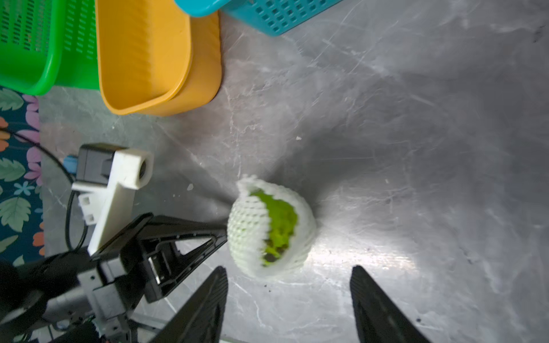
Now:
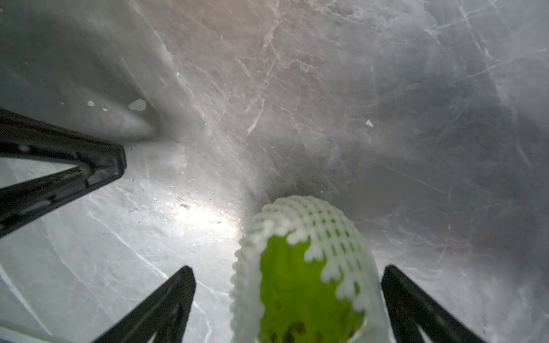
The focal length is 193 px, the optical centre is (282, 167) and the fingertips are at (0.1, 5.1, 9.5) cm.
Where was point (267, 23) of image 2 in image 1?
[228, 116]
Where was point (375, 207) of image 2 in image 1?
[325, 190]
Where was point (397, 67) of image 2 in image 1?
[301, 97]
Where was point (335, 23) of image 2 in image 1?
[259, 95]
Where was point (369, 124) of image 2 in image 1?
[298, 138]
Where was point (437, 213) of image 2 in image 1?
[372, 174]
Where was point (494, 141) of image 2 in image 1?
[390, 103]
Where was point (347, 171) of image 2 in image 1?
[297, 173]
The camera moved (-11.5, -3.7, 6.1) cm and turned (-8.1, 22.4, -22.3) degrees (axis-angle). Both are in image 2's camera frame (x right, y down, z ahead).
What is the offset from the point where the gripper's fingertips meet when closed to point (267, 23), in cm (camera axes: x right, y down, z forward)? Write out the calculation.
Match in image 1: (228, 116)
Lens distortion: small
With the camera's turn undone = (228, 116) rotated by (8.1, -22.4, 22.3) degrees = (165, 34)
Shift in x = 165 - 267 = -102 px
Pixels from centre = 165 - 282 = -117 px
Depth = (focal length * move right - pixels from centre * move ahead) / shift = (193 * (-11.5) - (-117) * 6.1) / (-102) = (-2219.5 - (-713.7)) / (-102) = -1505.8 / (-102) = 14.8 cm
Right of the camera: about -1.2 cm
Down from the camera: about -10.3 cm
Offset = (right, down, depth) - fingertips = (-1.2, -10.3, 14.8) - (0.1, 5.1, 9.5) = (-1.3, -15.4, 5.3) cm
Would the fingertips close on that exact spot? no
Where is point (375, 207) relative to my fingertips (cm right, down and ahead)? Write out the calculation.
Match in image 1: (325, 190)
Lens distortion: small
With the camera's turn undone = (325, 190) rotated by (8.1, -22.4, 22.3) degrees = (244, 163)
Shift in x = 244 - 375 = -131 px
Pixels from centre = 244 - 282 = -38 px
Depth = (focal length * move right - pixels from centre * move ahead) / shift = (193 * (-11.5) - (-38) * 6.1) / (-131) = (-2219.5 - (-231.8)) / (-131) = -1987.7 / (-131) = 15.2 cm
Right of the camera: about 7.3 cm
Down from the camera: about 3.0 cm
Offset = (right, down, depth) - fingertips = (7.3, 3.0, 15.2) - (0.1, 5.1, 9.5) = (7.2, -2.1, 5.7) cm
Would the fingertips close on that exact spot? no
